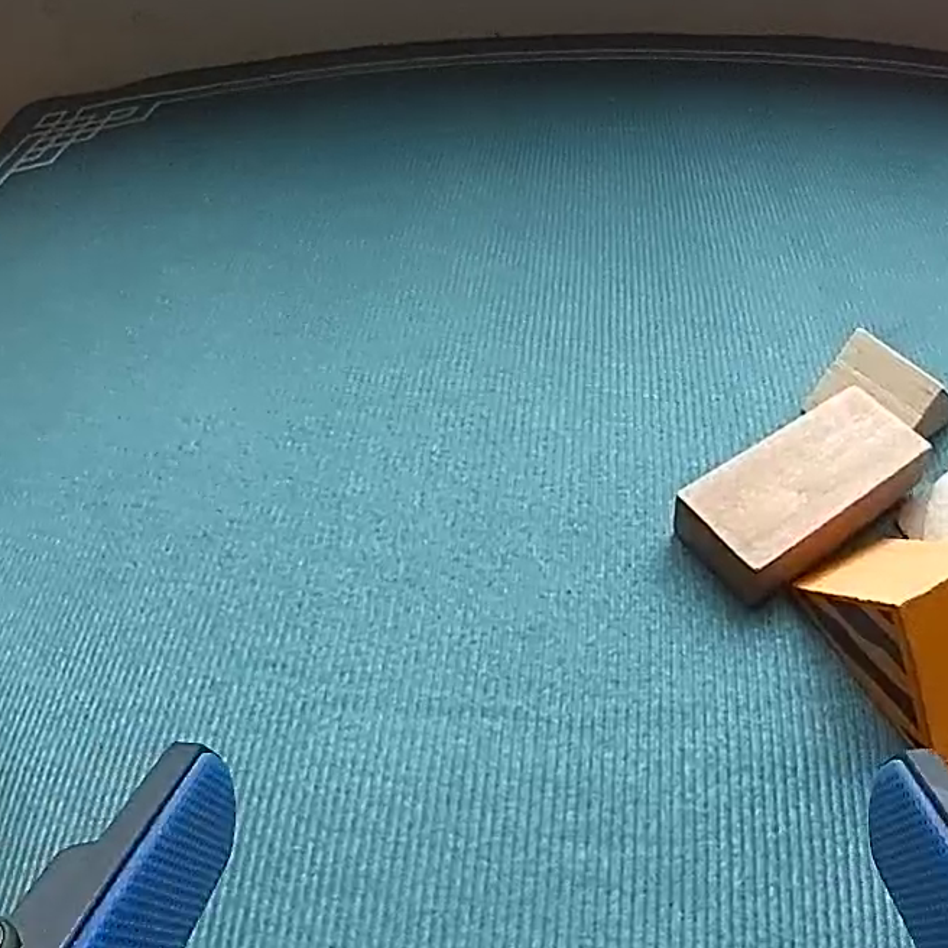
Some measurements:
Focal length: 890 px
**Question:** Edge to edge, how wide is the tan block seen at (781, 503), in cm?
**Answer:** 3.0 centimeters.

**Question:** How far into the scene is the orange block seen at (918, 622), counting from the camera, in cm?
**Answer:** 15.6 centimeters.

